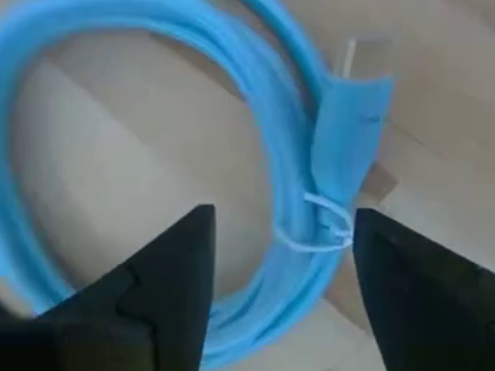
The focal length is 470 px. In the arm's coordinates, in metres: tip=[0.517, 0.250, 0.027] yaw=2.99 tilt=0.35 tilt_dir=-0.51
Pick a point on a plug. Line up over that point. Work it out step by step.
Plug: pixel (360, 111)
Spot straight below the gripper: (298, 208)
Gap right in the picture ≈ 0.014 m
Gap up in the picture ≈ 0.026 m
Picture right, in the arm's axes = (cos(yaw), sin(yaw)) = (cos(2.99), sin(2.99)) = (-0.989, 0.151)
Picture up, in the arm's axes = (-sin(yaw), cos(yaw)) = (-0.151, -0.989)
Move = gap right · picture right + gap up · picture up = 0.014 · (-0.989, 0.151) + 0.026 · (-0.151, -0.989) = (-0.018, -0.024) m
Goal = tip + move = (0.517, 0.250) + (-0.018, -0.024) = (0.499, 0.226) m
Length of the move = √((-0.018)² + (-0.024)²) = 0.030 m
Already lined up (within 0.02 m)? 0.030 ≥ 0.02, so no
